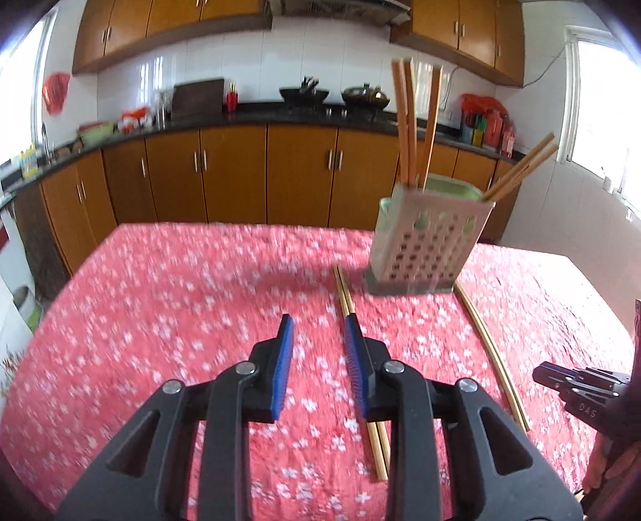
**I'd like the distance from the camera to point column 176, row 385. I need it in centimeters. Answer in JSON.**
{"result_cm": 6.4}

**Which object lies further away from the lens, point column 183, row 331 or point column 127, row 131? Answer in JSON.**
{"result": "point column 127, row 131"}

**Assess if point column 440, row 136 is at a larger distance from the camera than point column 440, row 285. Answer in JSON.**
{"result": true}

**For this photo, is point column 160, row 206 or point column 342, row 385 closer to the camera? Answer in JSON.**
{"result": "point column 342, row 385"}

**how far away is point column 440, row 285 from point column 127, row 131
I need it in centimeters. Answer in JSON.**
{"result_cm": 211.2}

